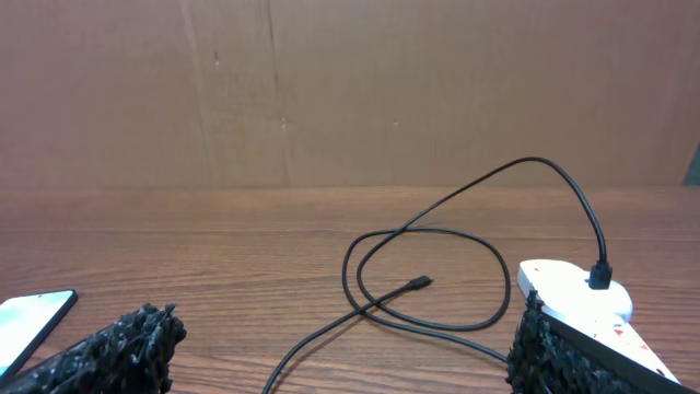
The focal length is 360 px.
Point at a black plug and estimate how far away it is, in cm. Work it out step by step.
Pixel: (602, 269)
Opposite edges: (598, 289), (602, 263)
Size in the image = √((602 − 598)² + (289 − 263)²) = 26 px
Physical size ≈ 2.2 cm
Depth = focal length × physical size / size in the image = 360 × 2.2 / 26 = 30.5 cm
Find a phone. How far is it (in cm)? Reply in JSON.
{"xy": [33, 313], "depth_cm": 36.7}
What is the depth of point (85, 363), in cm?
6.4
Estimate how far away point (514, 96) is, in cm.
55.4
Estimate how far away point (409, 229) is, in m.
0.490
